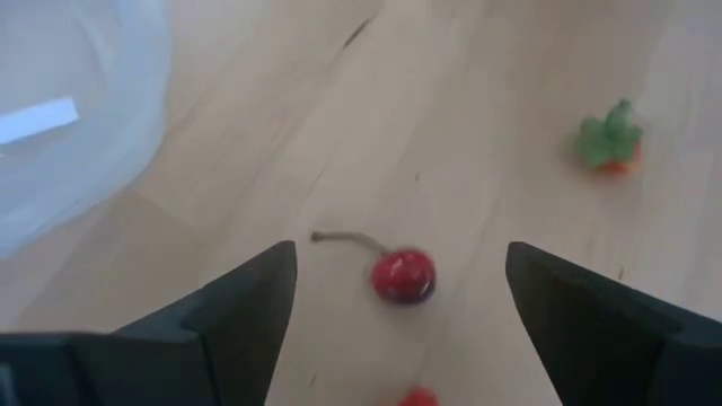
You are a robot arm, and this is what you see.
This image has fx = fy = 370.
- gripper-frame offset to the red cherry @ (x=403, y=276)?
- right by 0.2 in, then down by 0.8 in, then forward by 1.1 in
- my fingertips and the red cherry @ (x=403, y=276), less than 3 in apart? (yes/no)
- yes
